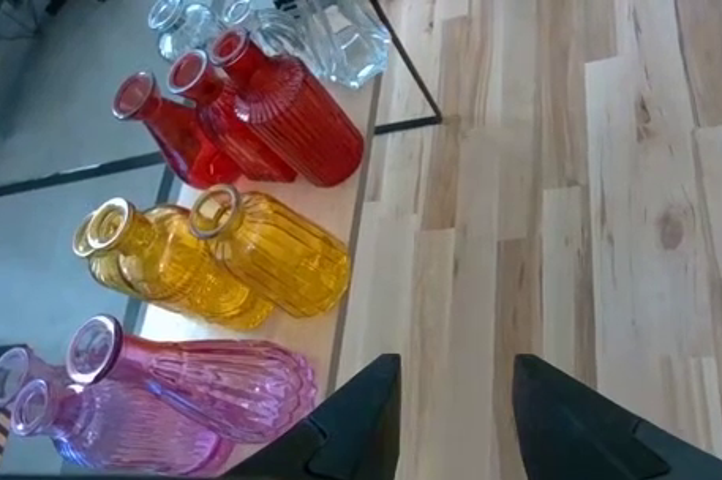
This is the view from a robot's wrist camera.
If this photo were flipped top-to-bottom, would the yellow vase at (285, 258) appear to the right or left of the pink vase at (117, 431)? right
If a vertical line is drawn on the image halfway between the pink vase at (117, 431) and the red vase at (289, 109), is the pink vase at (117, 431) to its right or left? left
